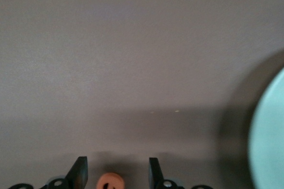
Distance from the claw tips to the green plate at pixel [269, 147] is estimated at 5.5 inches.
